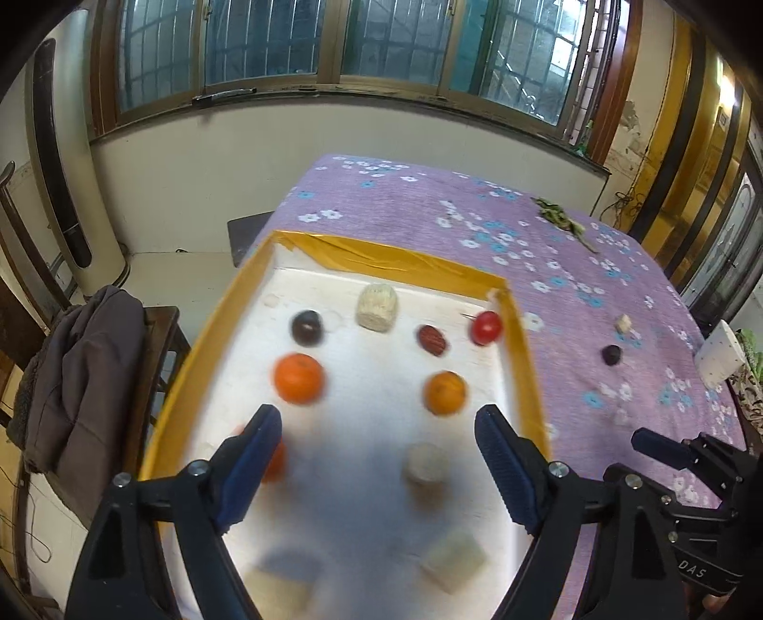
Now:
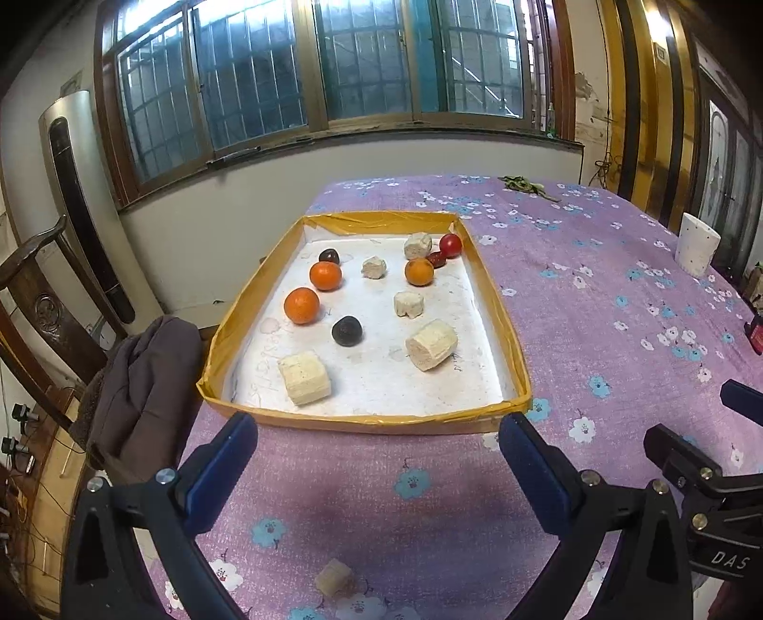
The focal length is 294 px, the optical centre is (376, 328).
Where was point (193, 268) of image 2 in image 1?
[160, 213]
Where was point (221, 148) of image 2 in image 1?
[214, 84]
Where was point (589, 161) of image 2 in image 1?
[610, 190]
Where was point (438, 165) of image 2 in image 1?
[453, 151]
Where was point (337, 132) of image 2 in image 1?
[348, 89]
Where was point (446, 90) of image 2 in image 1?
[483, 74]
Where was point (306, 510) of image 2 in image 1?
out of view
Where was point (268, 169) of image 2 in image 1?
[260, 116]
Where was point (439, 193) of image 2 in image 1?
[466, 208]
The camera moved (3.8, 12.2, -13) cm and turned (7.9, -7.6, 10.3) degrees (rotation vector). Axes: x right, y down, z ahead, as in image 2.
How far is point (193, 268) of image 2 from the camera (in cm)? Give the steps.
In image 1: (160, 213)
Lens distortion: too large to triangulate
Estimated depth ≈ 152.2 cm
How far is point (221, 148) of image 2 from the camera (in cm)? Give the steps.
In image 1: (214, 84)
Lens distortion: too large to triangulate
Estimated depth ≈ 121.5 cm
